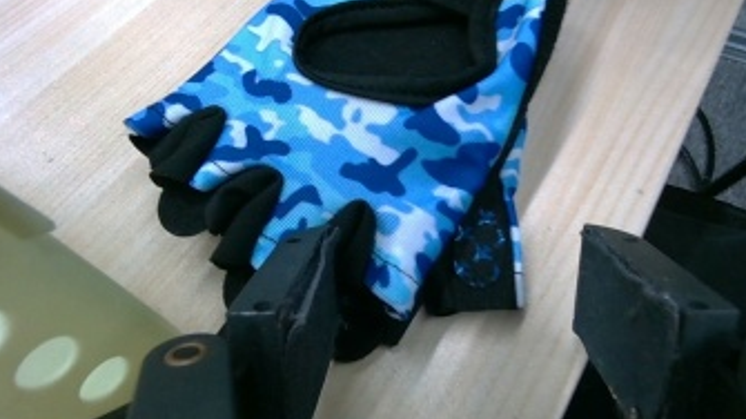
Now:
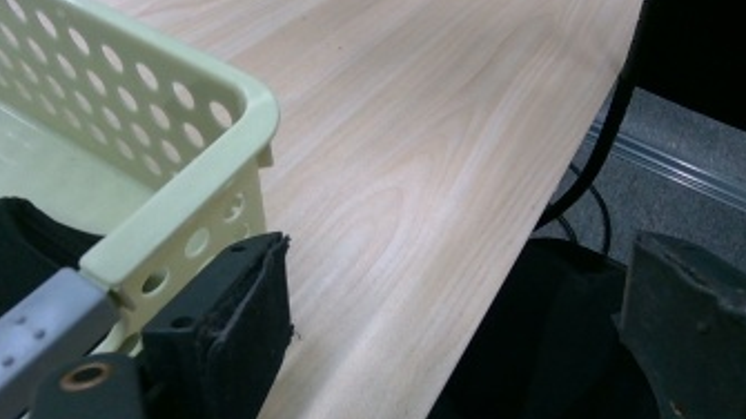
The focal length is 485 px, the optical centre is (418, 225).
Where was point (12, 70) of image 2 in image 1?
out of view
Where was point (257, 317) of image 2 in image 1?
on the gripper
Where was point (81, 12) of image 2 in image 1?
out of view
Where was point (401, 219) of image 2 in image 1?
hidden
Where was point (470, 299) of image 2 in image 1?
[531, 391]
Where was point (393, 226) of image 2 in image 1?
hidden
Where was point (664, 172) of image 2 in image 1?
out of view
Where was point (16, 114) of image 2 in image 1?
out of view
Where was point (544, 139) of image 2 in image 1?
[649, 65]
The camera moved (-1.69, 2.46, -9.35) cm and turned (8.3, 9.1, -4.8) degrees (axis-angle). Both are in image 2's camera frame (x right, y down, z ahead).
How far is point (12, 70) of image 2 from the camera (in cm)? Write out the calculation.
Same point in image 1: out of view, so can't triangulate
Estimated depth ≈ 20.1 cm
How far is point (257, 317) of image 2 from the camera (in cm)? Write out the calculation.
Same point in image 1: it moves with the camera, so can't triangulate
Estimated depth ≈ 8.1 cm
